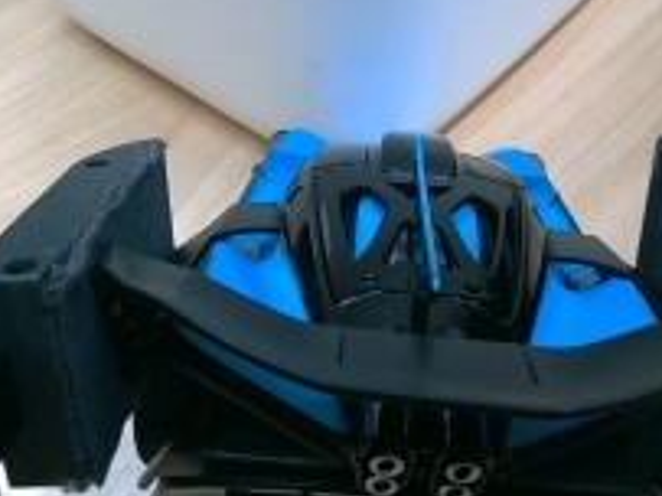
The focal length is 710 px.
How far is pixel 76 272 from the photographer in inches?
3.02

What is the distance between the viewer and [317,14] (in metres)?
0.176

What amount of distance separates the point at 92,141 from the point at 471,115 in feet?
0.423

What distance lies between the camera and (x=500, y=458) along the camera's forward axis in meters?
0.077

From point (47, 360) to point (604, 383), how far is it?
5.7cm

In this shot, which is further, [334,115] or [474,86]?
[474,86]

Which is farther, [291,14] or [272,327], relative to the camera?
[291,14]

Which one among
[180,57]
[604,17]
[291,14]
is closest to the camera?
[291,14]

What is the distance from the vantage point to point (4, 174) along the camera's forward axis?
22.8 centimetres

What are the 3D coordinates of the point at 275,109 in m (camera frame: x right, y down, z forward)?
(-0.016, -0.042, 0.213)

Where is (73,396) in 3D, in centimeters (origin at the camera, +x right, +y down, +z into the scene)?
(-2.7, 1.6, 7.8)

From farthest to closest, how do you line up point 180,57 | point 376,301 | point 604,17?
point 604,17, point 180,57, point 376,301

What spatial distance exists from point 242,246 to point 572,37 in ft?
0.740

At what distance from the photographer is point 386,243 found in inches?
3.73

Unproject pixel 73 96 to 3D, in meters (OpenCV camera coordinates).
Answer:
(-0.090, -0.054, 0.251)

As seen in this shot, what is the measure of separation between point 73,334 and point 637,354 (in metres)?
0.059

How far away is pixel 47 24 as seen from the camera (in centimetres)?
27.8

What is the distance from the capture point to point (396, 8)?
177 mm

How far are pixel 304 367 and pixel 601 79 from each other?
229 millimetres

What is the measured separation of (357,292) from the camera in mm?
92

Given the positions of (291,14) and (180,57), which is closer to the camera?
(291,14)

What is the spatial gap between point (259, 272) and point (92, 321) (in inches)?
0.84

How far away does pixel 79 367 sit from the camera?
0.259ft
